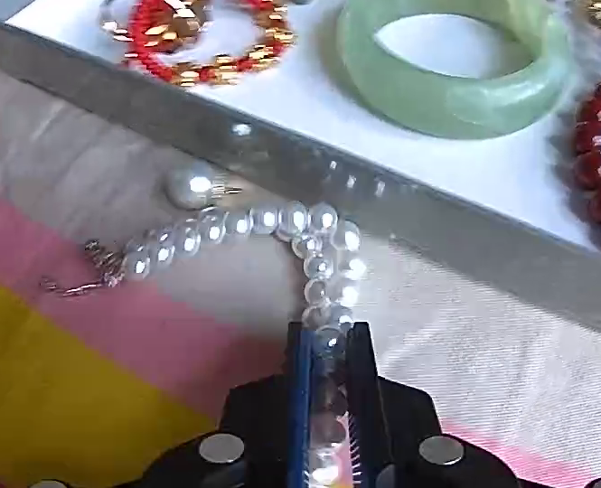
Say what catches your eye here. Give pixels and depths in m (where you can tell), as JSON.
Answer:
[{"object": "green bangle", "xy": [457, 51]}, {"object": "pearl necklace", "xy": [267, 224]}, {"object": "grey tray", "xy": [408, 196], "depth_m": 0.124}]

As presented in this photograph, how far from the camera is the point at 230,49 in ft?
0.626

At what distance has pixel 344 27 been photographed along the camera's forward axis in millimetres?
171

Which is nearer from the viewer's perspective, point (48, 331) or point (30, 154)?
point (48, 331)

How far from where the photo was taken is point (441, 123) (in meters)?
0.156

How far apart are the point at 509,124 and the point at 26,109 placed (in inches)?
6.79

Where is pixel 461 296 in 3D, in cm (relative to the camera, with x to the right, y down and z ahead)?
(4.1, 1.4, 13.7)

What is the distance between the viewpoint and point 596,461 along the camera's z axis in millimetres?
111

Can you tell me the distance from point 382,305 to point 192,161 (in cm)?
7.4

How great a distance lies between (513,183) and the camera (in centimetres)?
15.2

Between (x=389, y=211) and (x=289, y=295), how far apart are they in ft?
0.109

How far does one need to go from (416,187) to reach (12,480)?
4.87 inches

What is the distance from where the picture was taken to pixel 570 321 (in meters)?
0.129

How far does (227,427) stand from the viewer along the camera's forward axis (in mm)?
88

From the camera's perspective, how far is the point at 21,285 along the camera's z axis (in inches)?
5.94

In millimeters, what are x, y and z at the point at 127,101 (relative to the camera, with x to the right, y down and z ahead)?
(-53, -43, 161)

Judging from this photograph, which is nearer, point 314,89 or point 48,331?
point 48,331

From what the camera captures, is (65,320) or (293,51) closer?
(65,320)
